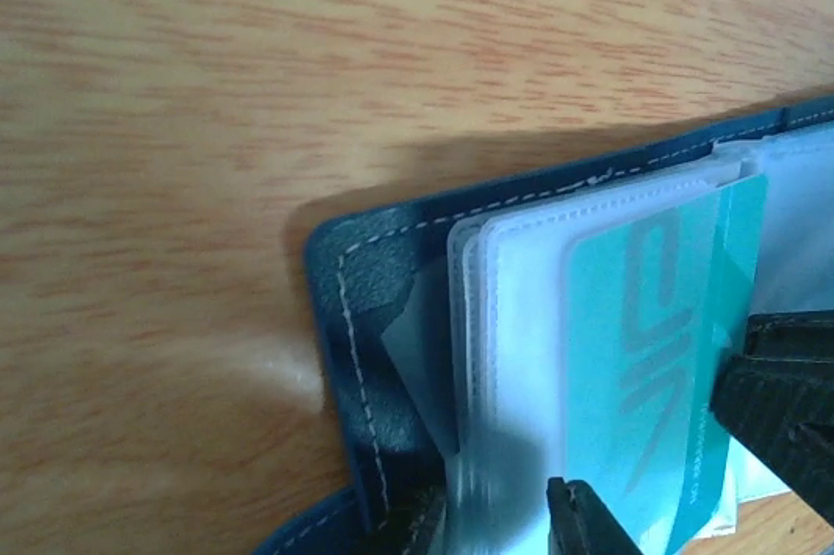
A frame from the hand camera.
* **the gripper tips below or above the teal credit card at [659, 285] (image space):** Below
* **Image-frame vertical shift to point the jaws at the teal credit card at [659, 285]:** Up
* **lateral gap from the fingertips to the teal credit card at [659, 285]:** Right 2.6 centimetres
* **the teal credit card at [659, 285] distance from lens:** 10.2 centimetres
